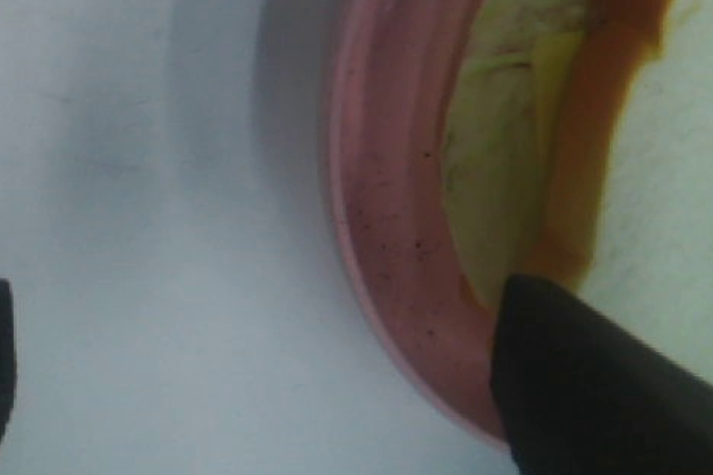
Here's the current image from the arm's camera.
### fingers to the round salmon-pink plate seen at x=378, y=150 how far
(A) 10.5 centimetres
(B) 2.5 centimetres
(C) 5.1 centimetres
A

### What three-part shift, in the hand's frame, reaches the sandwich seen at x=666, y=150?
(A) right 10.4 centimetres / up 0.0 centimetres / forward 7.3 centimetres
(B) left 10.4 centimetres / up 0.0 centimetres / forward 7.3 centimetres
A

